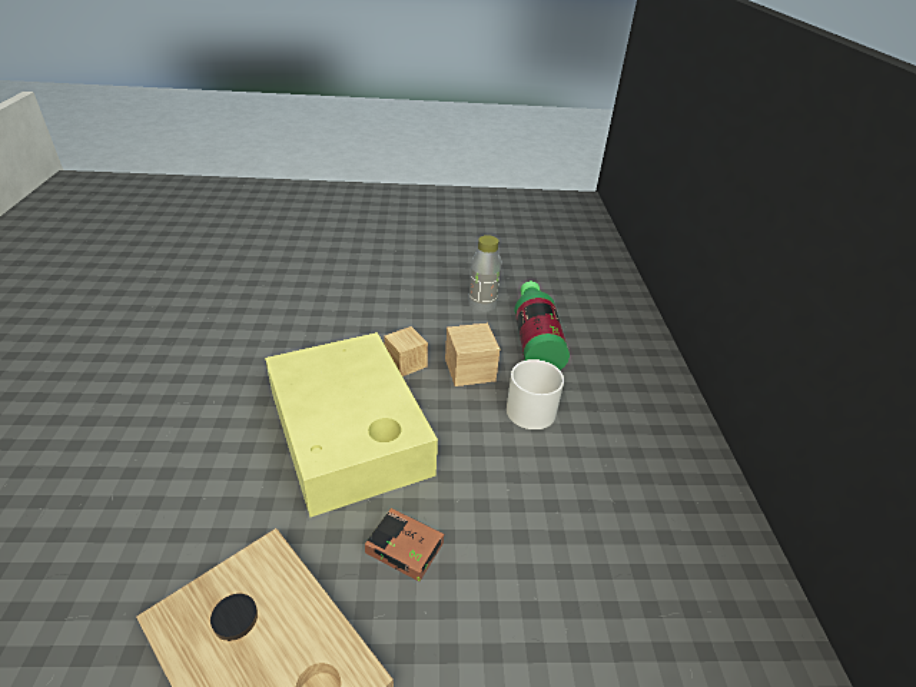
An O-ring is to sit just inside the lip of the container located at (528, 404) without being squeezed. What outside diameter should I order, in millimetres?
61 millimetres
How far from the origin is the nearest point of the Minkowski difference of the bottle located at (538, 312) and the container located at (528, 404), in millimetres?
39 millimetres
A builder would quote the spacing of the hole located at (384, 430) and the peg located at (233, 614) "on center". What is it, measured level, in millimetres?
221 millimetres
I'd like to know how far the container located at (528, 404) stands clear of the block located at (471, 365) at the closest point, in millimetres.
37 millimetres
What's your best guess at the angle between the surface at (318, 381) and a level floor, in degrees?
0°
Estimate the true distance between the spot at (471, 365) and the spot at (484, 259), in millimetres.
187 millimetres
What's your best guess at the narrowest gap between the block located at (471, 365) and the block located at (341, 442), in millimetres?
82 millimetres
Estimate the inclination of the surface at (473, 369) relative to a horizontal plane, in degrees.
90°
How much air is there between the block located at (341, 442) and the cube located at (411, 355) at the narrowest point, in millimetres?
15 millimetres
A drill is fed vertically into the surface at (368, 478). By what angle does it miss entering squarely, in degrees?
90°
